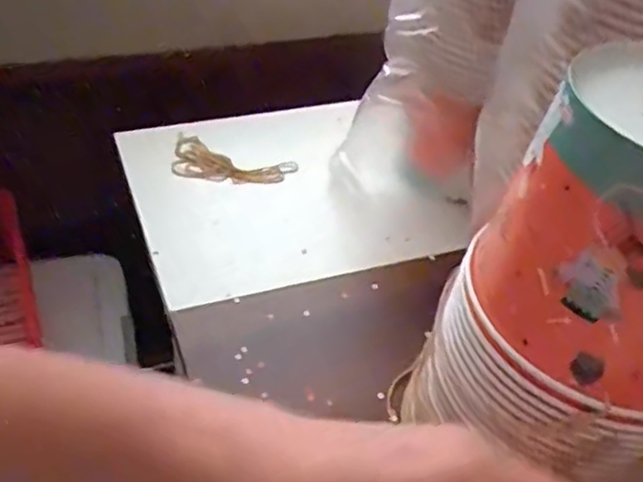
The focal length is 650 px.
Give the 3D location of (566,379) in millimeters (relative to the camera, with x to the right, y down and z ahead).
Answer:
(126, 72, 345)

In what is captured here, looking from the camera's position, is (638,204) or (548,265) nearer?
(638,204)

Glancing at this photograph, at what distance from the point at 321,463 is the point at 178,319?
370mm

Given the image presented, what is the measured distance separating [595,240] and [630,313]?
38 mm

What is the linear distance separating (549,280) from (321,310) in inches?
10.56

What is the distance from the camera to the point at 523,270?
1.144 feet

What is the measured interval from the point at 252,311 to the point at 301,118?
1.053 ft

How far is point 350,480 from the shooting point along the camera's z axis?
0.203m

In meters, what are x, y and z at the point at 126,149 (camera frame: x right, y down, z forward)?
(-0.208, -0.098, 0.687)

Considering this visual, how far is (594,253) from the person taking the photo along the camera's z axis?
0.312 metres

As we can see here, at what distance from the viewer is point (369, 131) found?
0.659 metres

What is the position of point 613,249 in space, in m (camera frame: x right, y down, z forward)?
(0.132, 0.004, 0.304)

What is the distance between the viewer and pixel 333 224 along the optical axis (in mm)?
684

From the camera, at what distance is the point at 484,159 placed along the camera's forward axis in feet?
1.817

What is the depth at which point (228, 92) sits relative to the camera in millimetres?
758

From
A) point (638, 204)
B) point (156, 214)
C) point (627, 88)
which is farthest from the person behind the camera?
point (156, 214)

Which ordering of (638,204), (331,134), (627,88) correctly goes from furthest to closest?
(331,134), (627,88), (638,204)

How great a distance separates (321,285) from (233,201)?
163 mm

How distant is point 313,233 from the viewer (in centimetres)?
68.0

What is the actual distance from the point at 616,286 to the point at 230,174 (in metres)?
0.454

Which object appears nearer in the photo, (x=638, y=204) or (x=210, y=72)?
(x=638, y=204)

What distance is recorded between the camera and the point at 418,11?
58.2 centimetres

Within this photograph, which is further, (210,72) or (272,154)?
(272,154)
